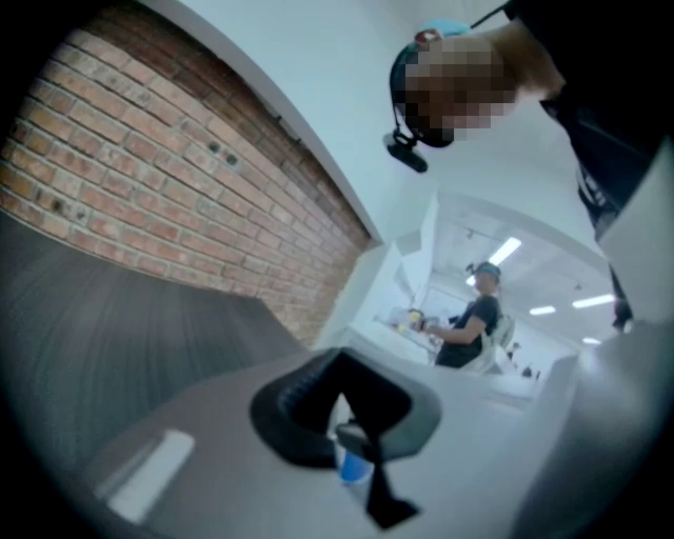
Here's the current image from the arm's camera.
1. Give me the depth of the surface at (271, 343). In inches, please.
About 16.3 inches.
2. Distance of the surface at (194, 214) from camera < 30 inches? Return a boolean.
True
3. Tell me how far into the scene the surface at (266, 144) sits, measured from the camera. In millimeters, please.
About 442 millimeters.
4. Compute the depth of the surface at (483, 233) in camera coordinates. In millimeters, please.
About 2346 millimeters.
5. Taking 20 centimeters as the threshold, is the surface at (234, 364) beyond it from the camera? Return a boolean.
True
